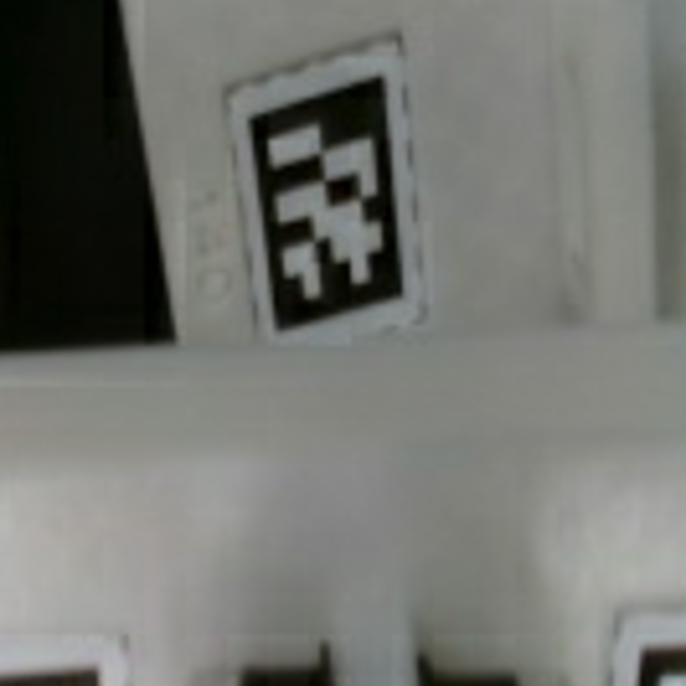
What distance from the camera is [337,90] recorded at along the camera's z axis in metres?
0.12

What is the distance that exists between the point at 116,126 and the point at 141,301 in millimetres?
17

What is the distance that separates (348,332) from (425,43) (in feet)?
0.09

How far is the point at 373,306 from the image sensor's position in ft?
0.41

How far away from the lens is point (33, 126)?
12.8 centimetres

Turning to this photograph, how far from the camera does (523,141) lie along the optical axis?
0.391 feet

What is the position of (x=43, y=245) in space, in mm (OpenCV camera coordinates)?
(-49, -9, 133)

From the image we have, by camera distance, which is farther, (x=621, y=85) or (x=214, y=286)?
(x=214, y=286)

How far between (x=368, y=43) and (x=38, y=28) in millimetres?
52

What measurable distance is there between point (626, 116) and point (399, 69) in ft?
0.10

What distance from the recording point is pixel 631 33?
0.10 m

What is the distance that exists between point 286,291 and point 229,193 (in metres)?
0.01

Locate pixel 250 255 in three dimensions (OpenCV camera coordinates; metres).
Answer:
(-0.014, -0.007, 0.122)

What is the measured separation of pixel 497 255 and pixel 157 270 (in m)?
0.06

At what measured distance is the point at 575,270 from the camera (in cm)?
11.6

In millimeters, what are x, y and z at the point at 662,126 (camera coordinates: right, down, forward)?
(46, -18, 119)

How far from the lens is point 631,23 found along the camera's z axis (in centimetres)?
9.8

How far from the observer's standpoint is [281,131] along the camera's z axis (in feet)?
0.39

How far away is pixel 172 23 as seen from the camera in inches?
4.48

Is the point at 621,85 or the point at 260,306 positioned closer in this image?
the point at 621,85
